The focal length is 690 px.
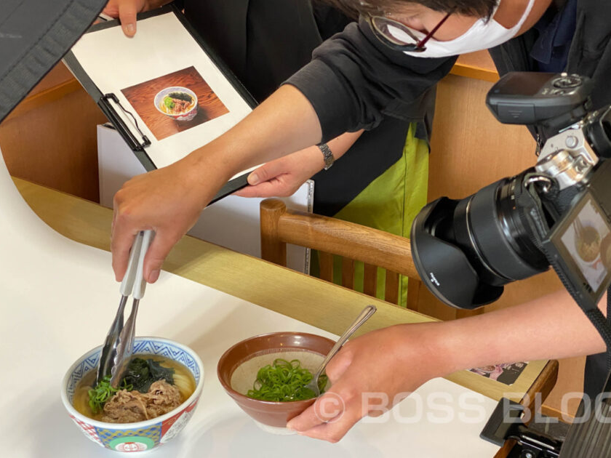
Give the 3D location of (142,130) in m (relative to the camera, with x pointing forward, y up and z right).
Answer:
(1.20, 0.17, -0.28)

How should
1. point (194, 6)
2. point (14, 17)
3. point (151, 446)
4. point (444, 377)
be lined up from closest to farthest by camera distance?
point (14, 17), point (151, 446), point (444, 377), point (194, 6)

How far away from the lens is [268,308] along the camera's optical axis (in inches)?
39.6

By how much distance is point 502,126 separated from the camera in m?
1.76

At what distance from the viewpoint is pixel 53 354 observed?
906 millimetres

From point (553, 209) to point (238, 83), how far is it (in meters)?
1.00

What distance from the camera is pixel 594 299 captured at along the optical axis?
367 mm

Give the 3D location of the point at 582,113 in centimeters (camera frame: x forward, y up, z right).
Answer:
(40, 7, 16)

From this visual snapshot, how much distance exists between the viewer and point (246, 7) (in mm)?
1277

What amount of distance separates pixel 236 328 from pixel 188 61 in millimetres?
574

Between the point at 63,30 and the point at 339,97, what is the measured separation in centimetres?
72

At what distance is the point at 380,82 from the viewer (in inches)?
40.5

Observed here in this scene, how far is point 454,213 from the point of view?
51 cm

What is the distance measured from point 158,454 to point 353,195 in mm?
801

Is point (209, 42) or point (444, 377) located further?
point (209, 42)

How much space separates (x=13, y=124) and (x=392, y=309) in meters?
0.87

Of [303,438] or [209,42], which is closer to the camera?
[303,438]

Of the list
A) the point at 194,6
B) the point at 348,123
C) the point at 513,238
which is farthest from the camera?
the point at 194,6

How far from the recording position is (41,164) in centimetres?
147

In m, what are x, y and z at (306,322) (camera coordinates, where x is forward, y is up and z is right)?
(0.97, -0.13, 0.00)

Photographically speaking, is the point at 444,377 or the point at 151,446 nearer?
the point at 151,446

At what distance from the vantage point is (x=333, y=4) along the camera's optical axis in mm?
801

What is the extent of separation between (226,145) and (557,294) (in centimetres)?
46
